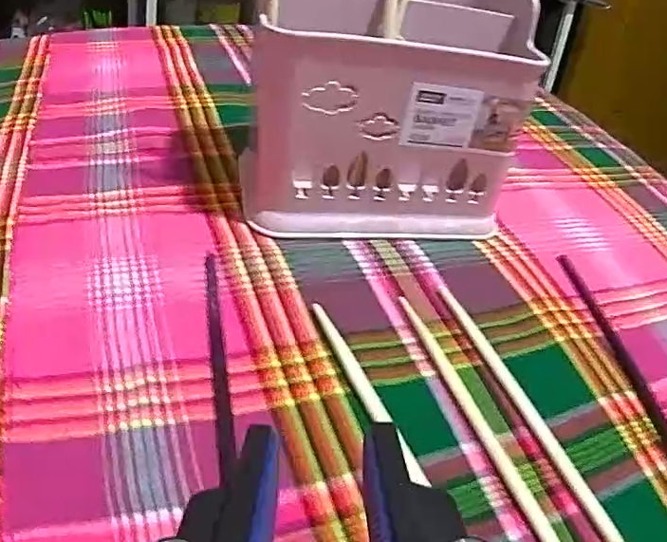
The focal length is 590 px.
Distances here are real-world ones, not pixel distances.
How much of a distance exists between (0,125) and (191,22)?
1.174m

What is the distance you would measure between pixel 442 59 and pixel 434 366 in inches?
5.58

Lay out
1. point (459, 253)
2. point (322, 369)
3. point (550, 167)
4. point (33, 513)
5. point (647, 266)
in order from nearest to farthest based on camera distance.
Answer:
point (33, 513)
point (322, 369)
point (459, 253)
point (647, 266)
point (550, 167)

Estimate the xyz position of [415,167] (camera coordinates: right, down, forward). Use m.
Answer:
(0.043, -0.054, 0.300)

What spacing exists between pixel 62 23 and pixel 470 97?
1091 mm

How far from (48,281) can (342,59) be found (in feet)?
0.558

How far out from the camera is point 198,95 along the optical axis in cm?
43.5

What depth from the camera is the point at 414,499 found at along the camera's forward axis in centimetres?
9.3

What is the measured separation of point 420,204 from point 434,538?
0.247 m

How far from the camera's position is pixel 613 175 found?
0.439m

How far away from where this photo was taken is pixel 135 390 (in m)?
0.214

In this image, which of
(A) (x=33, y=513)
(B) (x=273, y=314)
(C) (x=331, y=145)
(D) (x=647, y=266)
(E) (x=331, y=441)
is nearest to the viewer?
(A) (x=33, y=513)

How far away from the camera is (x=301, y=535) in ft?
0.589

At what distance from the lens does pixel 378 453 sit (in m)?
0.107

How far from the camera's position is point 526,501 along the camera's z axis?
0.653ft

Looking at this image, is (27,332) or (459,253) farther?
(459,253)

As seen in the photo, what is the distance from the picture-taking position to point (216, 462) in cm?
19.6

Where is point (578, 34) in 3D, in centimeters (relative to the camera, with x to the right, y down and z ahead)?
(67.8, -65.5, 142.2)

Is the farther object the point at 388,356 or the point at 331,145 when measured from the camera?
the point at 331,145

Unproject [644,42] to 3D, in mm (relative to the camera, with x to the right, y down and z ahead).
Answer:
(937, -692, 1481)

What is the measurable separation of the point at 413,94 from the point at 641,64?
5.394 feet

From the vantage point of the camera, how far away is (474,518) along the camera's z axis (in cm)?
19.2
